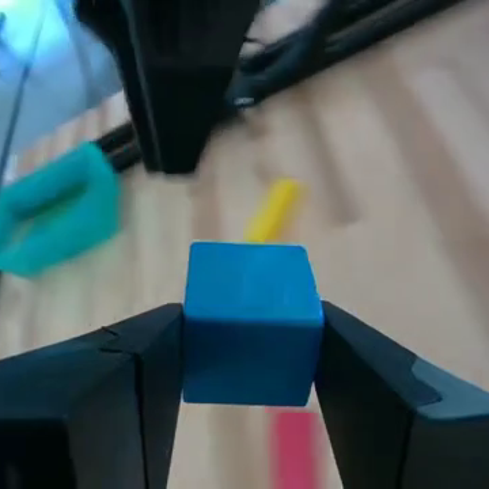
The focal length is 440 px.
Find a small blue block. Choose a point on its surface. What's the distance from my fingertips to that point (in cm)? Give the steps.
Where the fingertips would meet: at (244, 326), depth ≈ 11.0 cm
Small blue block: at (251, 299), depth ≈ 9.8 cm
Forward = object depth − fingertip depth = 9.8 − 11.0 = -1.2 cm
Right of the fingertips ≈ 0.1 cm
Down from the fingertips ≈ -0.8 cm
Total distance = √(forward² + right² + down²) = √((-1.2)² + 0.1² + (-0.8)²) = 1.4 cm
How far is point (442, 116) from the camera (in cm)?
40.6
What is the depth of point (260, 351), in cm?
9.7
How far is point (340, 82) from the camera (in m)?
0.49
